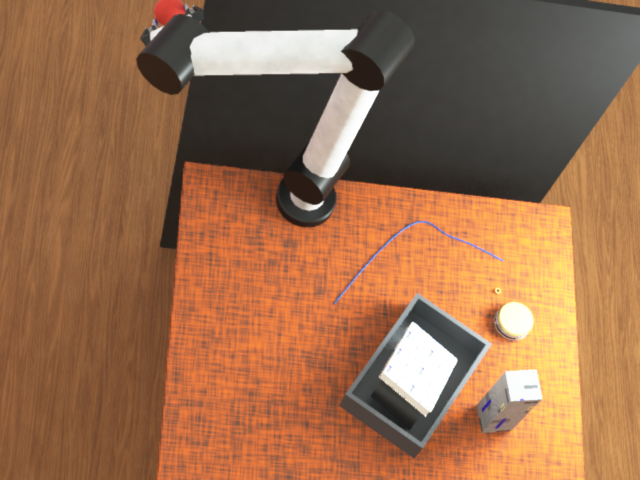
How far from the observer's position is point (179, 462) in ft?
9.543

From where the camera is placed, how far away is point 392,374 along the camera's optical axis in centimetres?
294.0

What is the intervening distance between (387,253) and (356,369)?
301 mm

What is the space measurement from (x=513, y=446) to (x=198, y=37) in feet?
3.774

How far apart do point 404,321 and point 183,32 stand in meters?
0.896

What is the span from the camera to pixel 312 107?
10.658ft

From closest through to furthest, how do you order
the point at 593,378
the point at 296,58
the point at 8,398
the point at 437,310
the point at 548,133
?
the point at 296,58 → the point at 437,310 → the point at 548,133 → the point at 8,398 → the point at 593,378

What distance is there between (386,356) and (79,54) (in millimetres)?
1613

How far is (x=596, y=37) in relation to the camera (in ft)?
9.705

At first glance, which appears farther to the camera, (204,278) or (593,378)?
(593,378)

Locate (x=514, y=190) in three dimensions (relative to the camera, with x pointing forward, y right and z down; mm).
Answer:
(3579, 502, -128)

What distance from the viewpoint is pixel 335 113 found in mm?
2810

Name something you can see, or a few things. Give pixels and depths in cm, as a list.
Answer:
- book (418, 368): 299.6 cm

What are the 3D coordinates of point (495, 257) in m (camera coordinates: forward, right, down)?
(3.258, 0.412, 0.041)

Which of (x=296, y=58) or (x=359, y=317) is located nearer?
(x=296, y=58)

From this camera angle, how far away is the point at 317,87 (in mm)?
3170

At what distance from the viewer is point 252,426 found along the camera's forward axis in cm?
297.2

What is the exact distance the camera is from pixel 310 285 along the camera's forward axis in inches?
123.69
